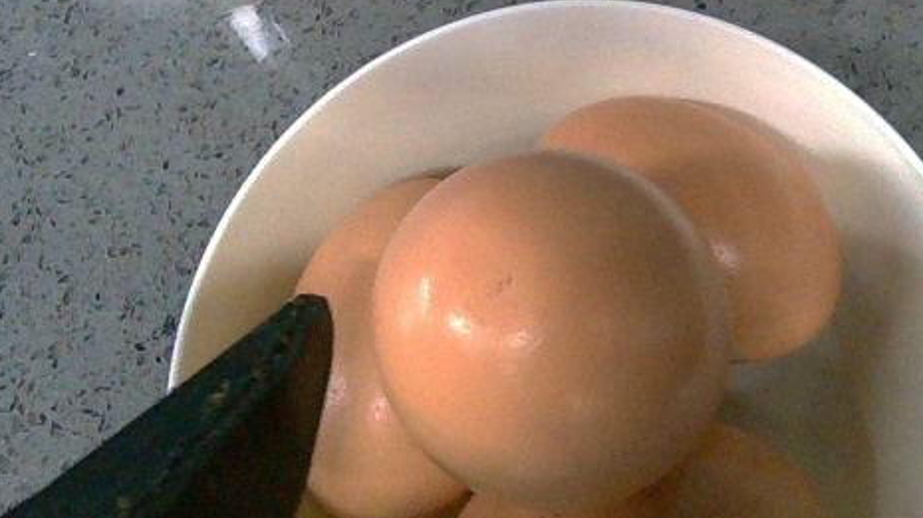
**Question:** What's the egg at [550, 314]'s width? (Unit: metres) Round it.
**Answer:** 0.04 m

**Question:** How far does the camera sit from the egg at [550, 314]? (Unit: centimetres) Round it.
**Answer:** 8 cm

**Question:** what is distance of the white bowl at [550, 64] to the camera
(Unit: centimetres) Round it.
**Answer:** 14 cm

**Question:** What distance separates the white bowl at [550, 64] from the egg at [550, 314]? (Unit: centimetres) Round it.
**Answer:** 7 cm

